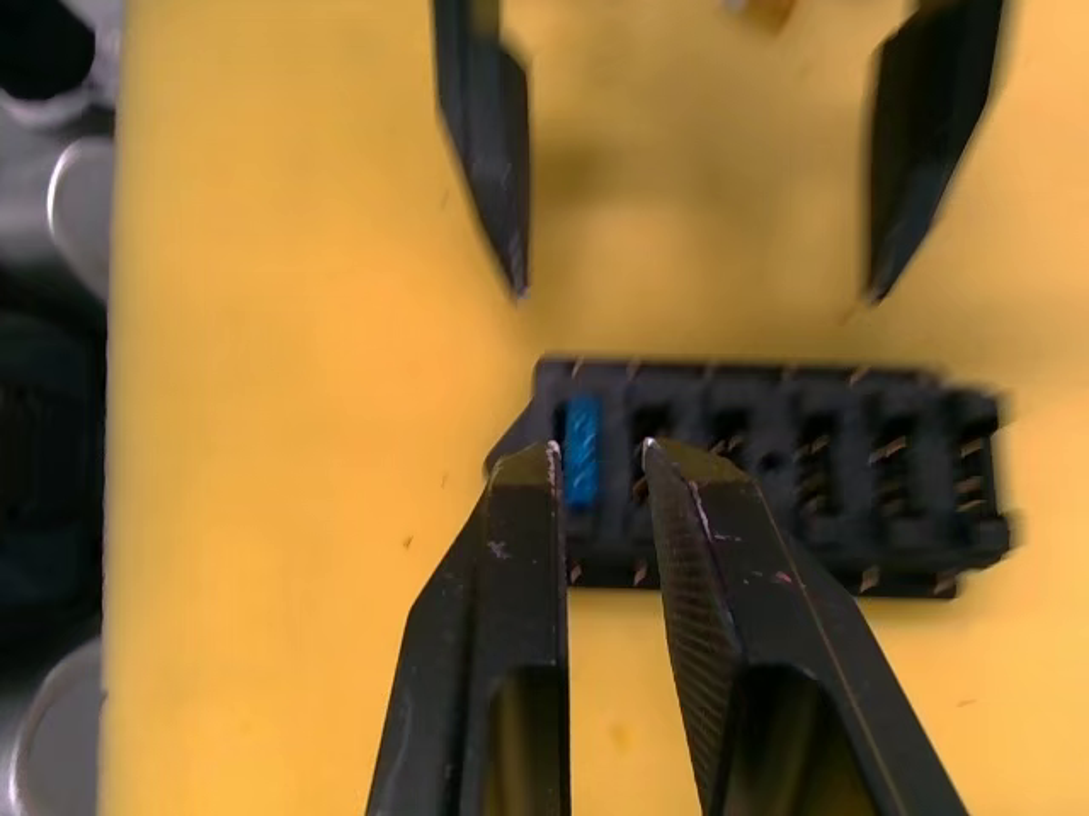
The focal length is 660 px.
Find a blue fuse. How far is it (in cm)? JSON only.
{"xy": [584, 408], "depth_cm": 13.3}
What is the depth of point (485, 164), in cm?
12.3
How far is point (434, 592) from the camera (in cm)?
6.6
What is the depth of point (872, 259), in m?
0.131
